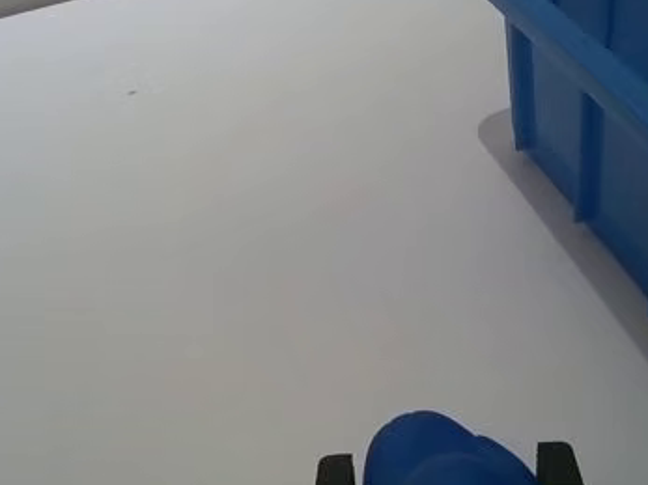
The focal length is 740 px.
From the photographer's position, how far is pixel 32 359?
0.23 meters

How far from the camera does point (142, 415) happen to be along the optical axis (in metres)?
0.21

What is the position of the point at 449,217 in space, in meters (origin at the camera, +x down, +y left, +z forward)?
(-0.009, -0.042, 0.245)

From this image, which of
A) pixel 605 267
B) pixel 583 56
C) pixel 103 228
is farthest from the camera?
pixel 103 228

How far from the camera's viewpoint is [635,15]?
0.810ft

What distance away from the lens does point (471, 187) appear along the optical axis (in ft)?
0.83

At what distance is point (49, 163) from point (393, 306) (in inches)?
6.70

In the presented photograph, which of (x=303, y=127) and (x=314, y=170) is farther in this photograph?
(x=303, y=127)

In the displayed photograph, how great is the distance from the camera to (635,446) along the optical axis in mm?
173

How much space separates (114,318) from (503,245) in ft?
0.41

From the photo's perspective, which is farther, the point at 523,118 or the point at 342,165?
the point at 342,165

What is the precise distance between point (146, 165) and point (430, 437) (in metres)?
0.18

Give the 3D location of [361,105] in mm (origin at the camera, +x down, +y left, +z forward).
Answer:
(-57, -16, 308)

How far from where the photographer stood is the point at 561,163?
23.2cm

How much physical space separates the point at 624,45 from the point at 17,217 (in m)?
0.23

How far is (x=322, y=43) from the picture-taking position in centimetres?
35.5

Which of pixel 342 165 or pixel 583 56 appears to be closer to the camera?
pixel 583 56

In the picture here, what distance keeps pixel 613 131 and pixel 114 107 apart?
0.759 feet

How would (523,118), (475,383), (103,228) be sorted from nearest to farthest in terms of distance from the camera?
(475,383), (523,118), (103,228)

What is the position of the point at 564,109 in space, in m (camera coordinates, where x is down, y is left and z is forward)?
(-0.040, -0.071, 0.211)

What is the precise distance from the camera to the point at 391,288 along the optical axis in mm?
226

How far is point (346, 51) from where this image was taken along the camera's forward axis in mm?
346

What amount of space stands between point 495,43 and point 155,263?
181 millimetres
